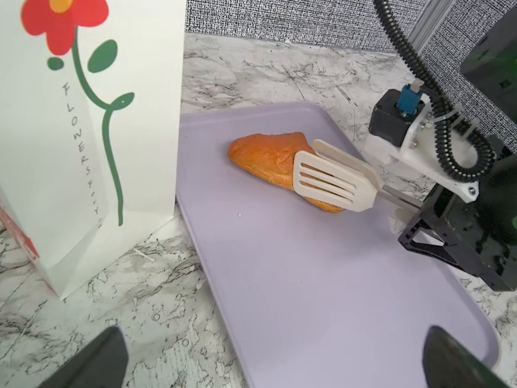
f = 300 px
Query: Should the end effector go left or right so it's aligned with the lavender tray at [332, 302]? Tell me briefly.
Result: The lavender tray is positioned to the gripper's right.
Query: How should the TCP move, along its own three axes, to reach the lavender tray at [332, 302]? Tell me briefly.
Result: It's 0.063 m right, 0.156 m down and 0.152 m forward.
